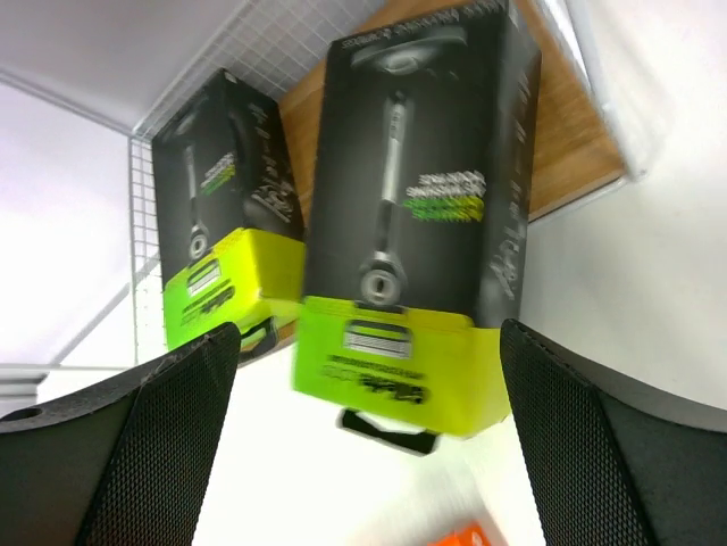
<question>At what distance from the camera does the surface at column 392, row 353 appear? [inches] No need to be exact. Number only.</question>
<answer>7</answer>
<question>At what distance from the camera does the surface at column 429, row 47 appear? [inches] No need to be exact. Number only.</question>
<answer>8</answer>
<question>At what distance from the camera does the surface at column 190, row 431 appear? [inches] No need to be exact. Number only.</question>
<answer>4</answer>
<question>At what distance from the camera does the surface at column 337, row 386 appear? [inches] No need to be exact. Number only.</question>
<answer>7</answer>
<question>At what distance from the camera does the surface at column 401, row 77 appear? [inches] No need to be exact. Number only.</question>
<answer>8</answer>
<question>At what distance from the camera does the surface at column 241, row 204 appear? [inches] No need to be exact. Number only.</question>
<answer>11</answer>
